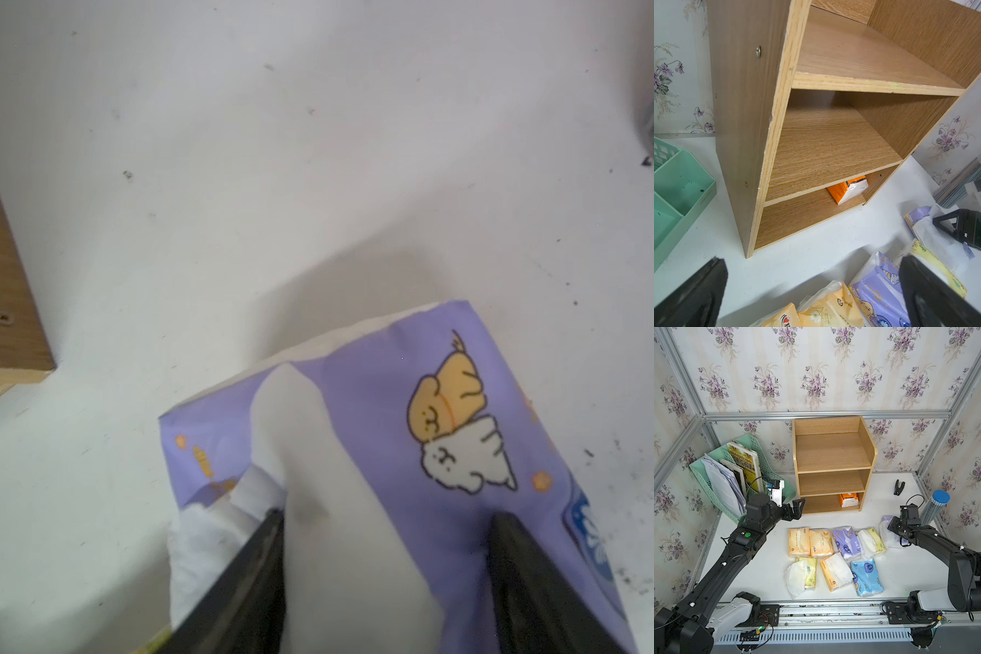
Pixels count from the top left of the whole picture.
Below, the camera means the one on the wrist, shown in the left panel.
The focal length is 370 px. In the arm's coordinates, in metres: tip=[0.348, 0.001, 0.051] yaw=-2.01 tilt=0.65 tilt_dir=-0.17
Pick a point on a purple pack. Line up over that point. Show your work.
Purple pack: at (453, 407)
Going straight down, the gripper lands at: (408, 487)
Offset right in the picture ≈ 0.019 m
Offset up in the picture ≈ 0.031 m
Picture right, in the arm's axes = (cos(yaw), sin(yaw)) = (cos(-2.01), sin(-2.01)) = (-0.425, -0.905)
Picture up, in the arm's axes = (-sin(yaw), cos(yaw)) = (0.905, -0.425)
Move = offset right * picture right + offset up * picture up = 0.019 * (-0.425, -0.905) + 0.031 * (0.905, -0.425) = (0.020, -0.030) m
Goal = tip + move = (0.348, 0.001) + (0.020, -0.030) = (0.368, -0.029) m
Distance to move = sqrt(0.020^2 + (-0.030)^2) = 0.036 m
Lined up before moving (within 0.02 m)? 0.036 >= 0.02, so no
